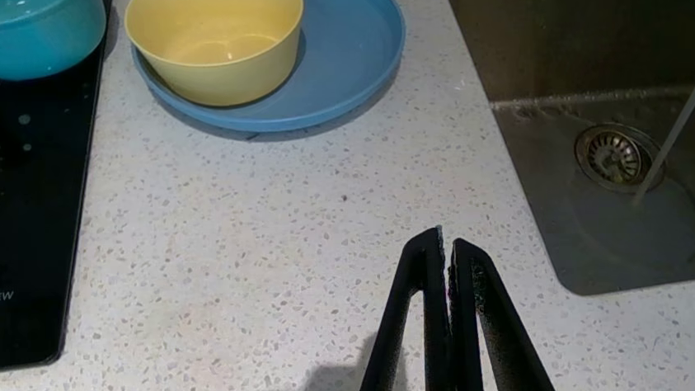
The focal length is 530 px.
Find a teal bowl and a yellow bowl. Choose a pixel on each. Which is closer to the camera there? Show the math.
Teal bowl: at (15, 20), depth ≈ 32.8 cm
Yellow bowl: at (209, 17), depth ≈ 39.8 cm
Depths: 32.8 < 39.8
Closer: teal bowl
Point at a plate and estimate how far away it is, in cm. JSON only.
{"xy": [352, 28], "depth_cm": 41.4}
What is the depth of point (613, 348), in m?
0.300
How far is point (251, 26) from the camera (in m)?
0.402
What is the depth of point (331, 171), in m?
0.353
